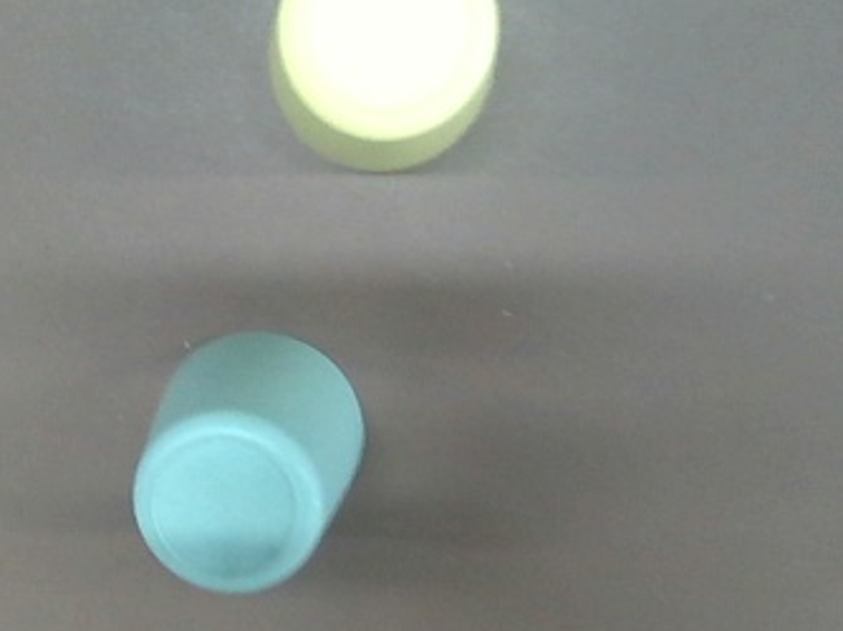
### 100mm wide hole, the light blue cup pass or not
yep

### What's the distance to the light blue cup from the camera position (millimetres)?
274mm

